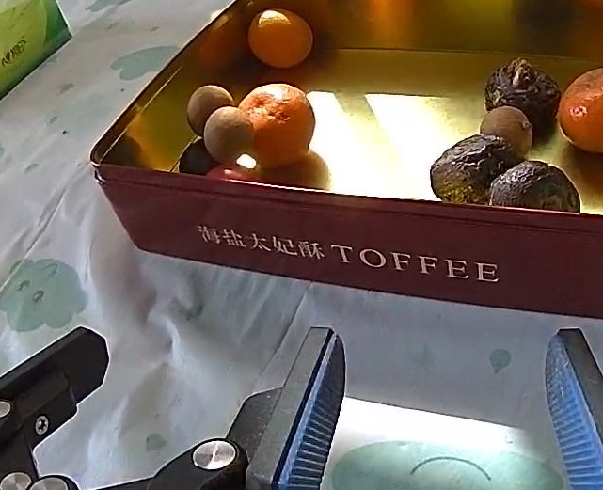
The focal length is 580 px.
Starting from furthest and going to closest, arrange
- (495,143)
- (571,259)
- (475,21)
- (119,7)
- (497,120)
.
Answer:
(119,7)
(475,21)
(497,120)
(495,143)
(571,259)

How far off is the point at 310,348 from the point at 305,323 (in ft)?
0.353

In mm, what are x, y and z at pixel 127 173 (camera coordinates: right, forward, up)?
(-74, 235, 28)

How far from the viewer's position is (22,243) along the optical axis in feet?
0.996

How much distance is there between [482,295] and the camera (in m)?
0.202

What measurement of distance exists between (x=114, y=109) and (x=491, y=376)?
0.991 feet

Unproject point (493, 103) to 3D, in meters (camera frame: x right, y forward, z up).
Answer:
(0.091, 0.262, 0.068)

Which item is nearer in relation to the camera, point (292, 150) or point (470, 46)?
point (292, 150)

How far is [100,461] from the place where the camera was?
20.3cm

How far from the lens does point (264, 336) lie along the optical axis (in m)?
0.223

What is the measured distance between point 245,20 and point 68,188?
148 millimetres

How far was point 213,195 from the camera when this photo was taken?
0.218 meters

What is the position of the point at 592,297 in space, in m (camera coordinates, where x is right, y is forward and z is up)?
(0.098, 0.181, -0.020)

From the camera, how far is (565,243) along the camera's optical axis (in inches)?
6.58

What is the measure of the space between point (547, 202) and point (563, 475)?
0.327ft

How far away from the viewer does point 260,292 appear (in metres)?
0.238

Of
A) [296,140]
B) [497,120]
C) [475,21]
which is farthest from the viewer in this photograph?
[475,21]

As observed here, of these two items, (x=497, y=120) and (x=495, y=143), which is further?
(x=497, y=120)

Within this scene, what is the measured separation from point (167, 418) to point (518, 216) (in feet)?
0.475

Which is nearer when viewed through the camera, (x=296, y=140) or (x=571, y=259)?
(x=571, y=259)

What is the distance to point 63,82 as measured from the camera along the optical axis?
43.5 cm

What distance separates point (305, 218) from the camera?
8.09 inches

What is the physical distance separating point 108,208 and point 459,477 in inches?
8.70
